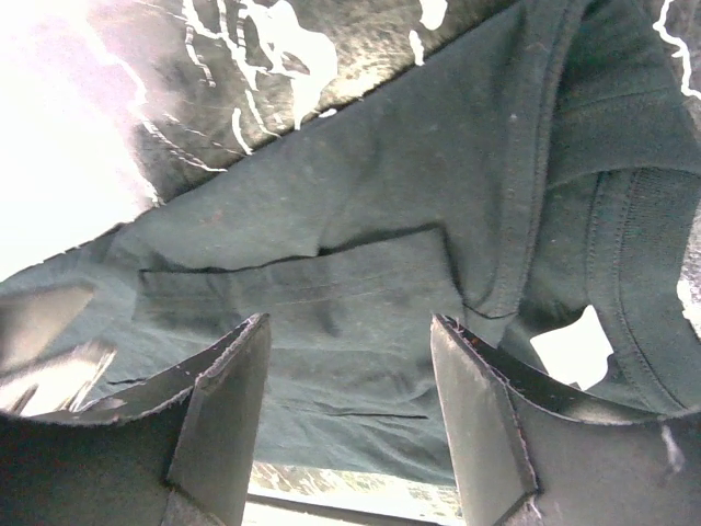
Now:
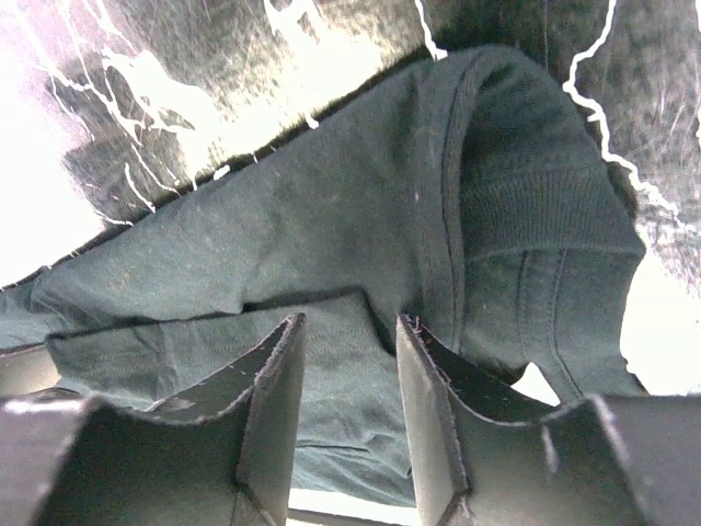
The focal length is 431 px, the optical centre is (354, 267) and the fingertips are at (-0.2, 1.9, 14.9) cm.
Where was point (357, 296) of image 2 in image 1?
[436, 230]
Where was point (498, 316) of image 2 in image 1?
[567, 248]
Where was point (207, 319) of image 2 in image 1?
[283, 262]
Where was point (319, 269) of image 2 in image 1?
[402, 204]
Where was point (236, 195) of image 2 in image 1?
[345, 122]
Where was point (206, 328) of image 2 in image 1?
[281, 269]
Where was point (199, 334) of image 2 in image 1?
[274, 276]
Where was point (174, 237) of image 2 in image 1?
[277, 168]
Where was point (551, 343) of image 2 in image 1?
[615, 274]
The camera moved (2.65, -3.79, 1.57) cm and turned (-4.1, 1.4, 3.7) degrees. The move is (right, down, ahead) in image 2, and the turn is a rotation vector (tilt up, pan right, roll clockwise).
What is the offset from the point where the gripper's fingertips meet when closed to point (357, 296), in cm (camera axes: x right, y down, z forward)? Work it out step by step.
Same point in image 1: (436, 230)
Lens distortion: small
With the camera's turn undone = (436, 230) rotated by (4.1, -1.4, -3.7) degrees = (422, 194)
Disparity in y = 194 - 296 = -102 px
Pixels from centre = 194 - 267 = -73 px
Depth = (focal length * move down - pixels from centre * move ahead) / disparity = (431 * (-3.79) - (-73) * 1.57) / (-102) = (-1633.49 - (-114.61)) / (-102) = -1518.88 / (-102) = 14.9 cm
Right of the camera = (x - centre x) * depth / focal length = (357 - 354) * 14.9 / 431 = 0.1 cm
Down from the camera = (y - centre y) * depth / focal length = (296 - 267) * 14.9 / 431 = 1.0 cm
From the fingertips = (right, down, depth) - fingertips = (0.1, 1.0, 14.9) - (-0.2, 1.9, 14.9) = (0.3, -0.9, 0.0) cm
If I closed now, would that point be between the fingertips? maybe
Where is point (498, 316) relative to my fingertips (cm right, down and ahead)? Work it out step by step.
Same point in image 1: (567, 248)
Lens distortion: small
With the camera's turn undone = (567, 248) rotated by (4.1, -1.4, -3.7) degrees = (553, 204)
Disparity in y = 204 - 316 = -112 px
Pixels from centre = 204 - 267 = -63 px
Depth = (focal length * move down - pixels from centre * move ahead) / disparity = (431 * (-3.79) - (-63) * 1.57) / (-112) = (-1633.49 - (-98.91)) / (-112) = -1534.58 / (-112) = 13.7 cm
Right of the camera = (x - centre x) * depth / focal length = (498 - 354) * 13.7 / 431 = 4.6 cm
Down from the camera = (y - centre y) * depth / focal length = (316 - 267) * 13.7 / 431 = 1.6 cm
From the fingertips = (right, down, depth) - fingertips = (4.6, 1.6, 13.7) - (-0.2, 1.9, 14.9) = (4.8, -0.3, -1.2) cm
If I closed now, would that point be between the fingertips? maybe
